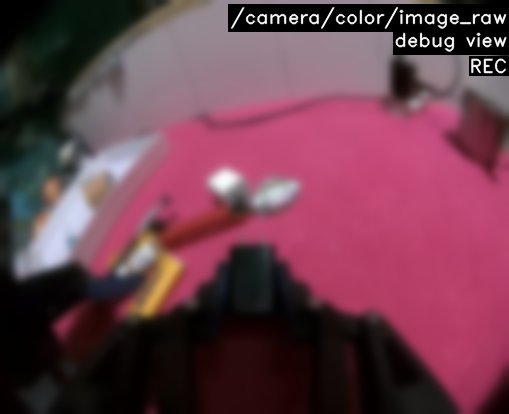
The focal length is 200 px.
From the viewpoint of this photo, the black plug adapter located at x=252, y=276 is 10.6 centimeters away.
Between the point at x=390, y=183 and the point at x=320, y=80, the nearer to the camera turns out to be the point at x=390, y=183.
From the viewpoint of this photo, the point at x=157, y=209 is 15.9 centimeters away.
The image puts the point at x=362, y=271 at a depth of 10.9 centimeters.
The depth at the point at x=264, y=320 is 10.7 centimeters.
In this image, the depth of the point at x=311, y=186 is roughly 17.0 centimeters.
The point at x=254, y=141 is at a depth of 24.9 centimeters.
